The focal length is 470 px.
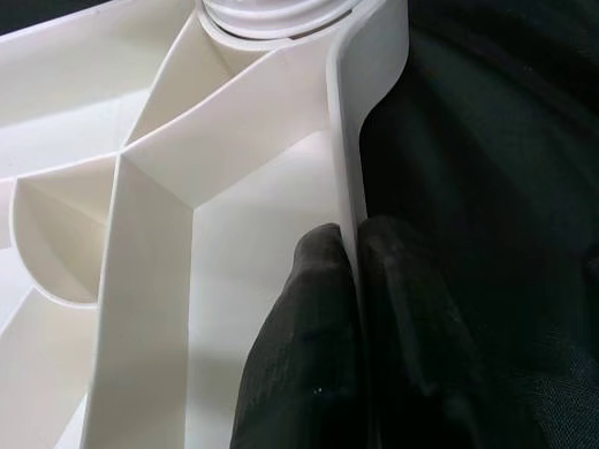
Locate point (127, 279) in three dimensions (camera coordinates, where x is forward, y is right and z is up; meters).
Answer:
(0.117, -0.042, -0.013)

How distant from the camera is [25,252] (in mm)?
127

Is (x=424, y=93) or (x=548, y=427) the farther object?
(x=424, y=93)

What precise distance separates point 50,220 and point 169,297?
44 mm

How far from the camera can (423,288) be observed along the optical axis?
66mm

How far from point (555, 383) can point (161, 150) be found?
108 millimetres

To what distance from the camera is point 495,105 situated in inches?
4.49

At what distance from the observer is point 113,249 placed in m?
0.12

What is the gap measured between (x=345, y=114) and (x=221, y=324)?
0.06 metres

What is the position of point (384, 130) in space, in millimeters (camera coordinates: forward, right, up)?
(119, 22, 24)

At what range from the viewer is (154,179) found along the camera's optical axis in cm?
13.6

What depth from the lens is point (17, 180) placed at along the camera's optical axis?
0.14 m

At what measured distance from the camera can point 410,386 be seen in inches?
2.22

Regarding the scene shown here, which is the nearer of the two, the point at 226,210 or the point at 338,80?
the point at 338,80

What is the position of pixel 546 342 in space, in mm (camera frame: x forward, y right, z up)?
(93, 50, -24)

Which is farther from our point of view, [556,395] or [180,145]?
[180,145]

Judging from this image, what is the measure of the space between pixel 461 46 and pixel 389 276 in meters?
0.08

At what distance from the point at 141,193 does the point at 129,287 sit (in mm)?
28

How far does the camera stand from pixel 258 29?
107 mm

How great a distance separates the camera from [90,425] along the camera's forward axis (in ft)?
0.30

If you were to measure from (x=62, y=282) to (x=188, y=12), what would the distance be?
0.263ft
